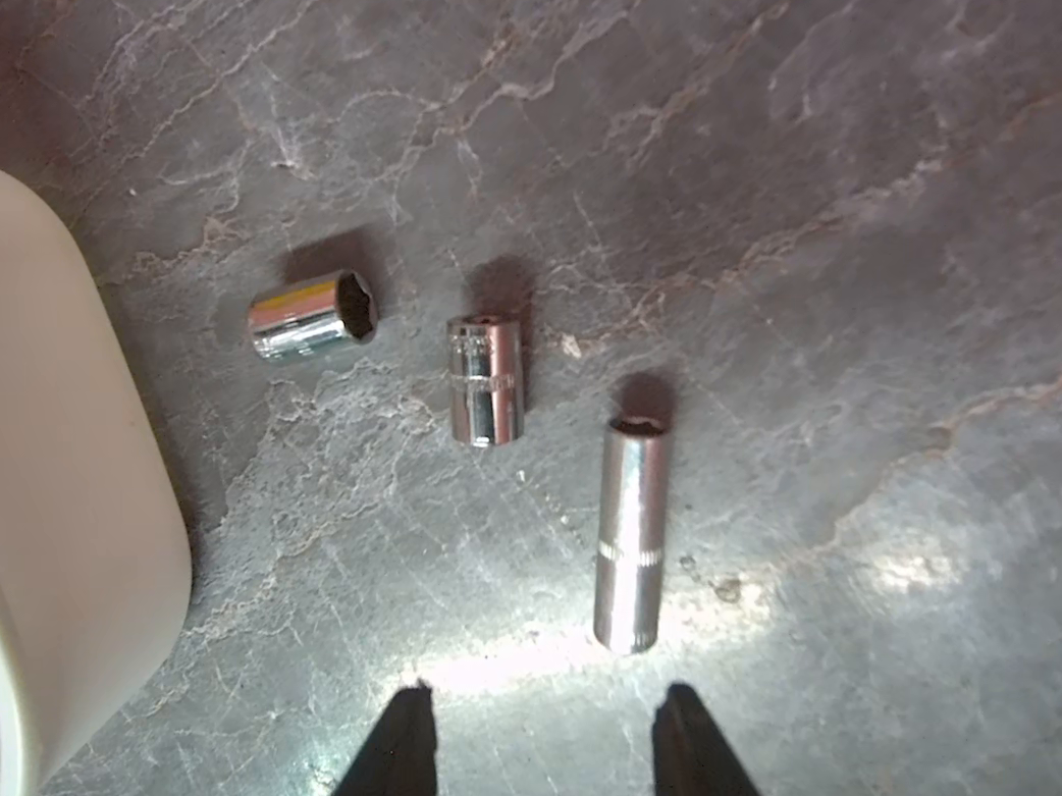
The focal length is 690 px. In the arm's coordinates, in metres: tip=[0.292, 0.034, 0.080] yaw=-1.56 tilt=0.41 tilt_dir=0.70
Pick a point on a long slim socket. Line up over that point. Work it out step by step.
Long slim socket: at (638, 438)
Going straight down, the gripper lands at: (608, 545)
Offset right in the picture ≈ 0.006 m
Offset up in the picture ≈ 0.024 m
Picture right, in the arm's axes = (cos(yaw), sin(yaw)) = (cos(-1.56), sin(-1.56)) = (0.011, -1.000)
Picture up, in the arm's axes = (-sin(yaw), cos(yaw)) = (1.000, 0.011)
Move = offset right × picture right + offset up × picture up = 0.006 × (0.011, -1.000) + 0.024 × (1.000, 0.011) = (0.024, -0.006) m
New position = tip + move = (0.292, 0.034) + (0.024, -0.006) = (0.316, 0.028) m
Distance to move = √(0.024² + (-0.006)²) = 0.025 m
Lined up to begin with (within 0.02 m)? 0.025 ≥ 0.02, so no
